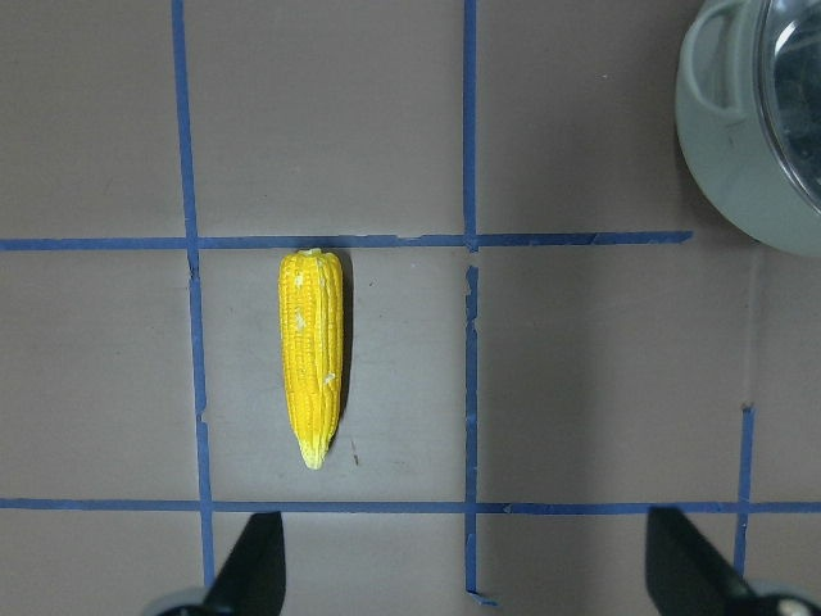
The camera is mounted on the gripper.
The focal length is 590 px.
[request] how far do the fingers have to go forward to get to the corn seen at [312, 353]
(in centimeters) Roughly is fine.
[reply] 31 cm
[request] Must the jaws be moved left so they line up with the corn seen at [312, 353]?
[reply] Yes
